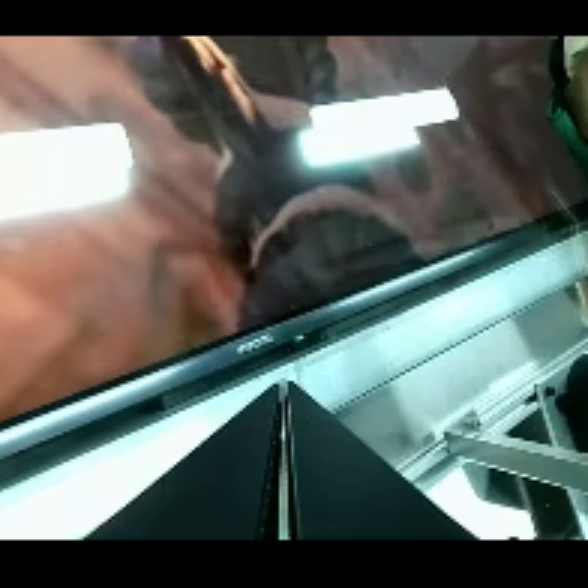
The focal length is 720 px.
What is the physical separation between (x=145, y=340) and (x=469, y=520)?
272 mm

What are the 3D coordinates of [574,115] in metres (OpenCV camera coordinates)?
(0.260, -0.166, 0.675)

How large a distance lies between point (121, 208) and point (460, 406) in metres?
0.29

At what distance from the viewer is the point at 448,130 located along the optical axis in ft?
1.97

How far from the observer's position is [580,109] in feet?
2.19

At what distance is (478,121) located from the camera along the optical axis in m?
0.63

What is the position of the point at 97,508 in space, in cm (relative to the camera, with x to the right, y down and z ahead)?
(-9.5, 10.4, 34.7)

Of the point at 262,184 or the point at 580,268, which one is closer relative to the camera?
the point at 262,184

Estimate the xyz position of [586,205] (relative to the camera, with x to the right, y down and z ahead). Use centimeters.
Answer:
(29.5, -8.9, 73.3)

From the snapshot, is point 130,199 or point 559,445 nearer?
point 130,199

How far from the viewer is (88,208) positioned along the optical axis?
0.38 metres

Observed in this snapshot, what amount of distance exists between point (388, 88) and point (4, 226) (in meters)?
0.32

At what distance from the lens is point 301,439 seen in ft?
0.45

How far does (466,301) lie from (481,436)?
12.5 cm

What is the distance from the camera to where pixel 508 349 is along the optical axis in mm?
592

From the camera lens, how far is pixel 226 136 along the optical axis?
44.8 centimetres

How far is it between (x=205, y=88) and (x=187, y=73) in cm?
1.4

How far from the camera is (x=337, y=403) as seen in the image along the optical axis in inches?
18.07

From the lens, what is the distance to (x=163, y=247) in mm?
407

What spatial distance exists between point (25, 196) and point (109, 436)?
0.419ft
